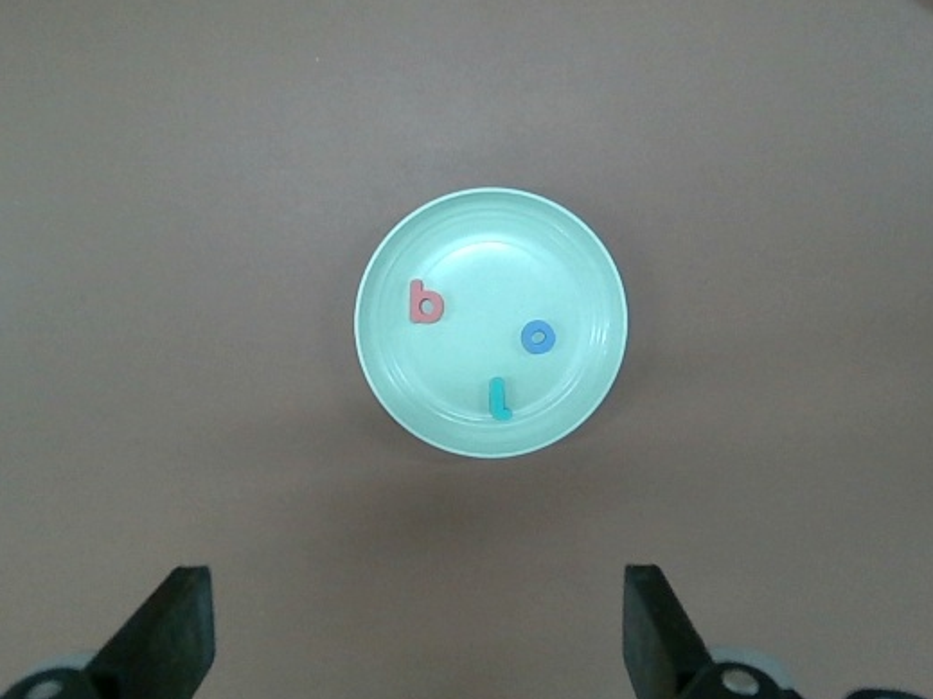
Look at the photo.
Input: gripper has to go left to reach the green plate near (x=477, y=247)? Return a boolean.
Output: False
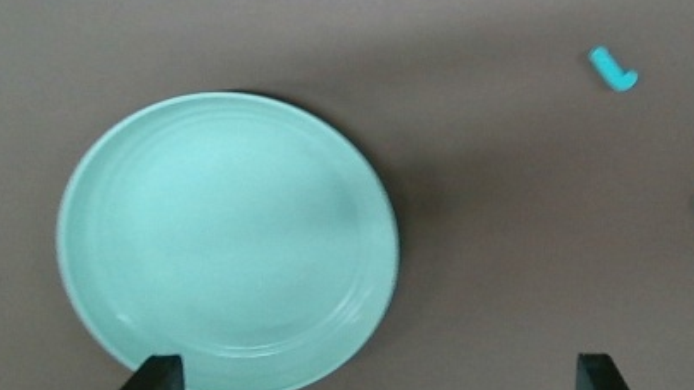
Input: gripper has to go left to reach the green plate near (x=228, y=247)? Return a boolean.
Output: True
